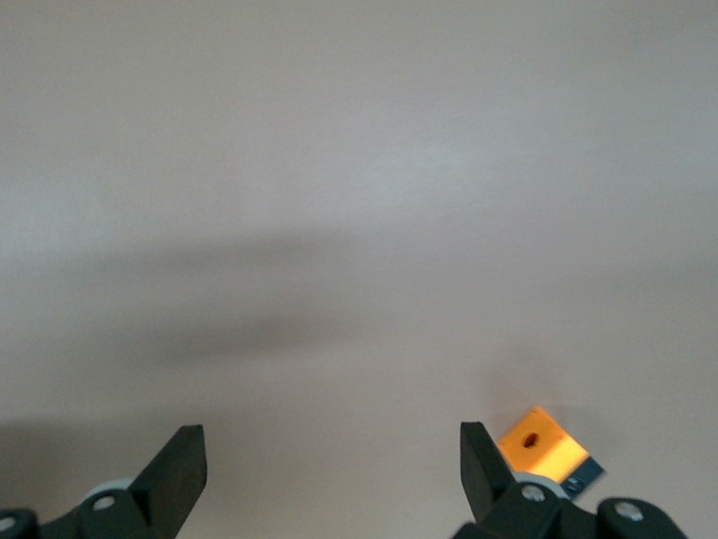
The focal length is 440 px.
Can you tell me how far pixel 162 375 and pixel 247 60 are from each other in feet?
1.20

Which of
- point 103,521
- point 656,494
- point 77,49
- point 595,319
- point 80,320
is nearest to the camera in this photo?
point 103,521

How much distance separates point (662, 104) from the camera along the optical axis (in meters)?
0.49

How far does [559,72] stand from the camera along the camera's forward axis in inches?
18.70

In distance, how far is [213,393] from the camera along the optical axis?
508 millimetres

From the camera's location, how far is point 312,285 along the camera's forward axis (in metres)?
0.50

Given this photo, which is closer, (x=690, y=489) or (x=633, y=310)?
(x=633, y=310)

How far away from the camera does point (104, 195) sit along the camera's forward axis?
46.8 centimetres

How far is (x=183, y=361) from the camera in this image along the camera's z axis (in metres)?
0.50

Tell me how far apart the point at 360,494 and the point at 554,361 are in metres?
0.29

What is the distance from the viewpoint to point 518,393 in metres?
0.53

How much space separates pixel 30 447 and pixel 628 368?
2.376ft

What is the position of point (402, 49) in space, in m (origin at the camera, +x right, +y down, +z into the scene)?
(0.043, -0.237, 0.462)

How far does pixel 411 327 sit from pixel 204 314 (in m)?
0.24

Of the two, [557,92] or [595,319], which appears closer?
[557,92]

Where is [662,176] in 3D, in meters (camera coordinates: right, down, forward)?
(0.349, -0.110, 0.499)

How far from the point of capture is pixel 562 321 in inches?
20.42

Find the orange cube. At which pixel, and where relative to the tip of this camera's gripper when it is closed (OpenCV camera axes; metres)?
(539, 441), offset (0.212, 0.133, 0.325)
